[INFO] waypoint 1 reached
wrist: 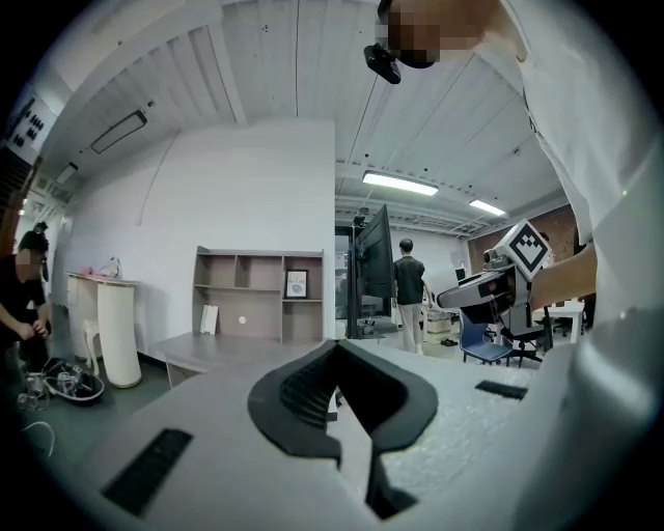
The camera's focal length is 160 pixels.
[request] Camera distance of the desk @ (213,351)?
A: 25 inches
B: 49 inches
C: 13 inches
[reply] A: 25 inches
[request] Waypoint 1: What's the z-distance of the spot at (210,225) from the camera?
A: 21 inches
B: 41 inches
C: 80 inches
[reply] B: 41 inches
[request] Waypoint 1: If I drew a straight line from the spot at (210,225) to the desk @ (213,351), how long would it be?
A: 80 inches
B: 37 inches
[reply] B: 37 inches
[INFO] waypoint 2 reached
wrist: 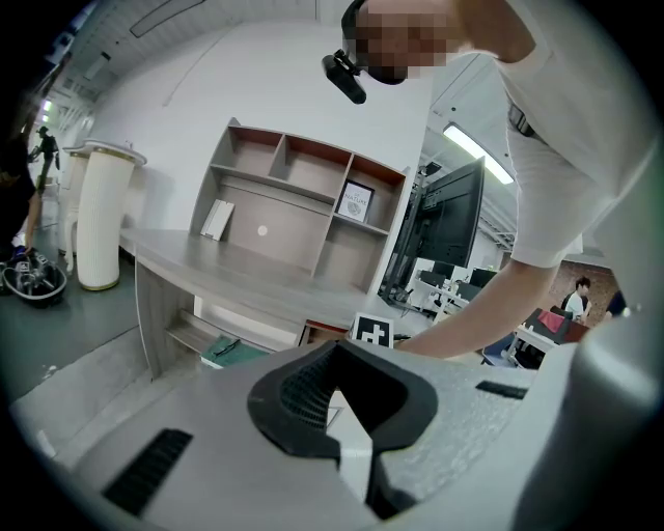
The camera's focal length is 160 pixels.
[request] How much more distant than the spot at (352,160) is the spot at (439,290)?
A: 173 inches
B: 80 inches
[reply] B: 80 inches
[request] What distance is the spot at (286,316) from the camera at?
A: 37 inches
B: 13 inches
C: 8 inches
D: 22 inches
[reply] B: 13 inches
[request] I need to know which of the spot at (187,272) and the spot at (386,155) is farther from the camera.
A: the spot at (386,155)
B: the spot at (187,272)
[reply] A: the spot at (386,155)
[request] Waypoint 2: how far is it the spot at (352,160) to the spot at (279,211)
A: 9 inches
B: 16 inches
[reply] B: 16 inches
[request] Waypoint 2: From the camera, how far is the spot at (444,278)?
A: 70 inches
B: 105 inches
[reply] B: 105 inches
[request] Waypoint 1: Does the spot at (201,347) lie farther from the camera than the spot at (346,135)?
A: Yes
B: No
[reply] B: No
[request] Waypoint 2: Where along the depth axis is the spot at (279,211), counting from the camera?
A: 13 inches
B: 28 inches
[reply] B: 28 inches
